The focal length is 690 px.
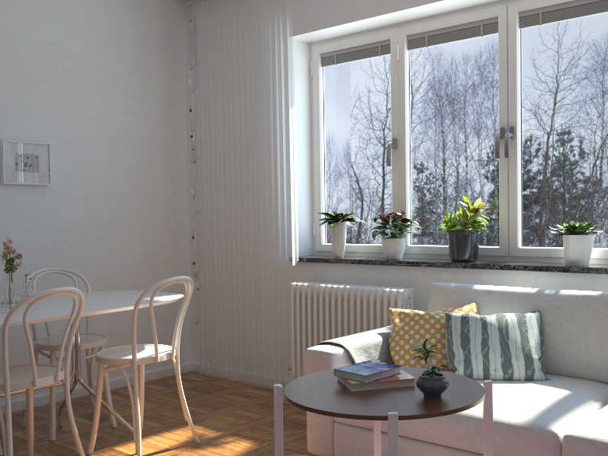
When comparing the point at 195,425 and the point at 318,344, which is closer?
the point at 318,344

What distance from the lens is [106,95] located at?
16.3ft

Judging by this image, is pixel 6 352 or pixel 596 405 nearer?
pixel 596 405

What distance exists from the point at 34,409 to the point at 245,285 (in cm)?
158

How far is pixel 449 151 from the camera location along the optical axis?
4.24m

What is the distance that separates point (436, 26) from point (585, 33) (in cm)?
92

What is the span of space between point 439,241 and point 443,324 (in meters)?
1.05

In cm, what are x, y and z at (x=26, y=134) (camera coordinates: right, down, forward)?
(-178, -60, 454)

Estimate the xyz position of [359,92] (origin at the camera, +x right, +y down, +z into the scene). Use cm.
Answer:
(38, -93, 469)

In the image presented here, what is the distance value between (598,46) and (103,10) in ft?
10.9

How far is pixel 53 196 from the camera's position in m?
4.67

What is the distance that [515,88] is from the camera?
390cm

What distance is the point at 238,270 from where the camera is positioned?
16.5 feet

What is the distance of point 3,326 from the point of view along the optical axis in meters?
2.91

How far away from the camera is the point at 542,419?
2.52 meters

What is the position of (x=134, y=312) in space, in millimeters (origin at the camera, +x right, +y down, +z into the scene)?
(-822, 412, 3381)

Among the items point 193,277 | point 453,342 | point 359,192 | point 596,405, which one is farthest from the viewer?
point 193,277

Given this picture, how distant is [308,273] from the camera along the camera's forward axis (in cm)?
469

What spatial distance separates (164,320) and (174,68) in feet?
6.39

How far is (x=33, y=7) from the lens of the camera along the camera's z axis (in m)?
4.58

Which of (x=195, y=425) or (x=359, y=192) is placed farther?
(x=359, y=192)

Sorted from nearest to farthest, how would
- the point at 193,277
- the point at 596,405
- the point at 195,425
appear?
the point at 596,405 → the point at 195,425 → the point at 193,277

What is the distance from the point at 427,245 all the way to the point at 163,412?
196 centimetres
